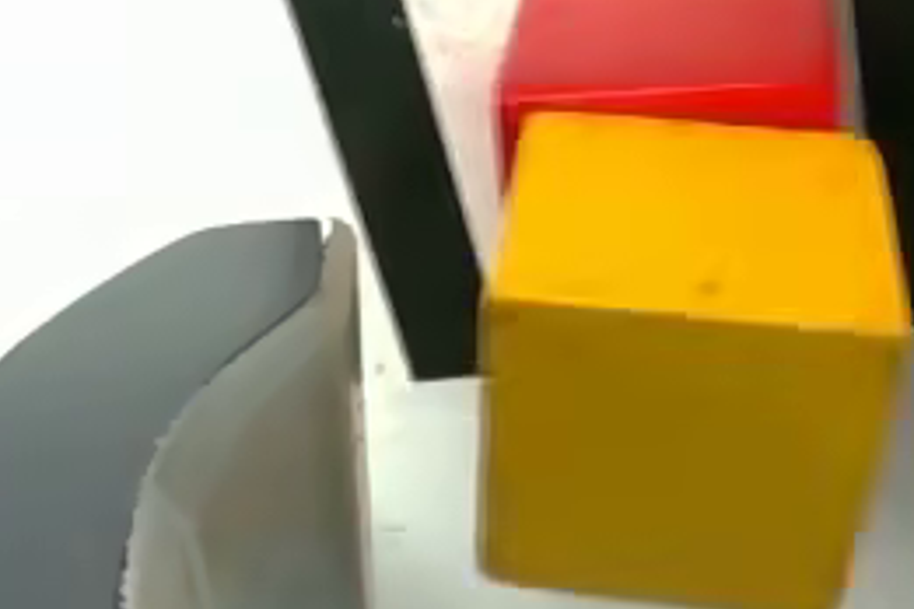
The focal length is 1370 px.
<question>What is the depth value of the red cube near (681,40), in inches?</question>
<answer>~6.7 inches</answer>
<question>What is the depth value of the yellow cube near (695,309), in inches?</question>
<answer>~5.3 inches</answer>
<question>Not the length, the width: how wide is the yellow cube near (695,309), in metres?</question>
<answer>~0.040 metres</answer>
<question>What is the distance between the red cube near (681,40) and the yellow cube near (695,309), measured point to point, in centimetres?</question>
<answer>~5.2 centimetres</answer>
